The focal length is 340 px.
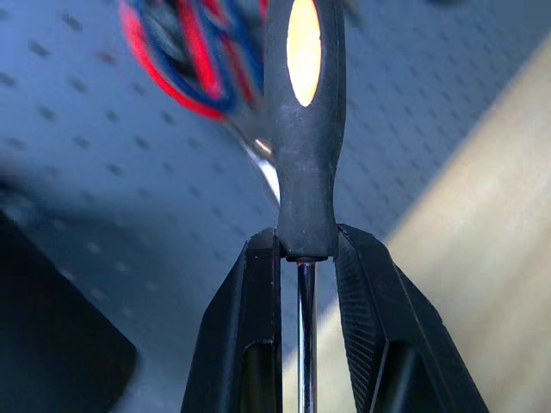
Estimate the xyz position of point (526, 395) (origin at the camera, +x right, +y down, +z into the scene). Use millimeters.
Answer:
(143, 106, 188)

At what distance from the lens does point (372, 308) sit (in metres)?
0.065

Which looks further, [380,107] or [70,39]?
[380,107]

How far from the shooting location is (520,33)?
347 millimetres

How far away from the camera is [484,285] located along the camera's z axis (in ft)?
0.788

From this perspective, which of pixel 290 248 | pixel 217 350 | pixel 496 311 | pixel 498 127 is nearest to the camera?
pixel 217 350

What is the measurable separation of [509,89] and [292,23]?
357 mm

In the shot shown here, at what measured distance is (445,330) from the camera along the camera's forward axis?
6.3 cm

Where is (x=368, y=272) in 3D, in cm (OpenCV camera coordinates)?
(2.0, 1.4, 7.3)

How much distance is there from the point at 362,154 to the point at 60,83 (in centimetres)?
22.6

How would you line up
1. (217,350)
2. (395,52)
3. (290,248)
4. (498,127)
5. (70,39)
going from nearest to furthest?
(217,350) → (290,248) → (70,39) → (395,52) → (498,127)

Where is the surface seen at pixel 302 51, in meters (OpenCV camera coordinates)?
(0.008, -0.043, 0.092)

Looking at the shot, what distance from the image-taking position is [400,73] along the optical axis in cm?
29.1

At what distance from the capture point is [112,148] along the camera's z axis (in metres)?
0.212

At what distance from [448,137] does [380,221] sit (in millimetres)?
114

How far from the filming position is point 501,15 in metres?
0.329

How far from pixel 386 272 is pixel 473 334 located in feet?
0.657

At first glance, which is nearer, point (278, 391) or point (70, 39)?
point (278, 391)

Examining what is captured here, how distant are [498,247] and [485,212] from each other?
3.7 centimetres

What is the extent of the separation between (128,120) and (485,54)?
0.340m

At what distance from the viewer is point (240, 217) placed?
0.254 metres

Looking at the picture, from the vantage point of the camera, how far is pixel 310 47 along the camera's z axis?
9.2 centimetres

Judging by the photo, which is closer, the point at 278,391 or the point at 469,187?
the point at 278,391
